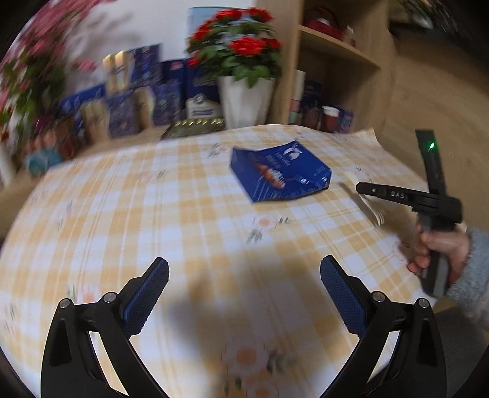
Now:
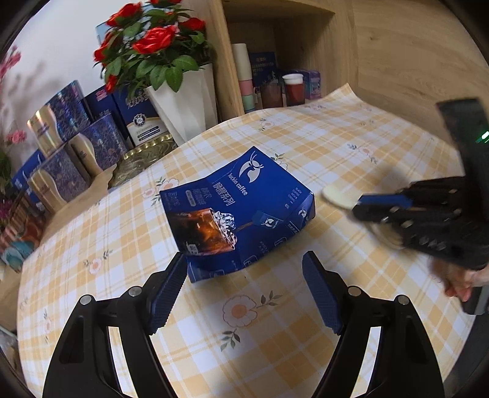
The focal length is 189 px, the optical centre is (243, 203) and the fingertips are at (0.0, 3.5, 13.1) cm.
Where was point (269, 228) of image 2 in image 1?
[303, 183]
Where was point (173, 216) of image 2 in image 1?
[235, 164]
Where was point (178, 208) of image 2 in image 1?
[241, 161]
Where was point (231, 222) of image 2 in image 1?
[281, 175]
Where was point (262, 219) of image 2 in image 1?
[299, 178]
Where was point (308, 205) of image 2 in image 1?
[328, 175]
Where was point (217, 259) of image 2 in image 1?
[268, 190]
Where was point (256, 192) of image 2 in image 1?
[296, 164]
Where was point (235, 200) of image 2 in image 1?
[282, 166]
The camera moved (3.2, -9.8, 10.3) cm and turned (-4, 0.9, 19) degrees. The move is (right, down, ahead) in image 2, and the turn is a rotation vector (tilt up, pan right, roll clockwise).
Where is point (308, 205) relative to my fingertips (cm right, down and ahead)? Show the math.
Same point in image 1: (328, 175)
Lens distortion: too large to triangulate
Depth ≈ 17.9 cm
Right of the camera ≈ 6.5 cm
Down from the camera ≈ 0.2 cm
From the fingertips = (right, down, depth) − fingertips = (6.5, 0.2, 17.9) − (0.0, 3.5, 13.1) = (6.5, -3.3, 4.8) cm
Would closing now pinch that exact spot? no
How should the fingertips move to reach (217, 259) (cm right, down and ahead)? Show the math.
Same point in image 1: (268, 190)
Lens distortion: small
Without the rotation = (268, 190) rotated by (4, -0.9, -19) degrees = (257, 170)
Disparity in y = 170 − 259 = -89 px
Pixels from centre = 170 − 203 = -33 px
Depth = (focal length × move down − pixels from centre × move ahead) ÷ disparity = (189 × (-9.8) − (-33) × 10.3) ÷ (-89) = (-1852.2 − (-339.9)) ÷ (-89) = -1512.3 ÷ (-89) = 17.0 cm
Right of the camera ≈ -2.4 cm
Down from the camera ≈ 5.2 cm
From the fingertips = (right, down, depth) − fingertips = (-2.4, 5.2, 17.0) − (0.0, 3.5, 13.1) = (-2.4, 1.7, 3.9) cm
Would closing now pinch that exact spot? no
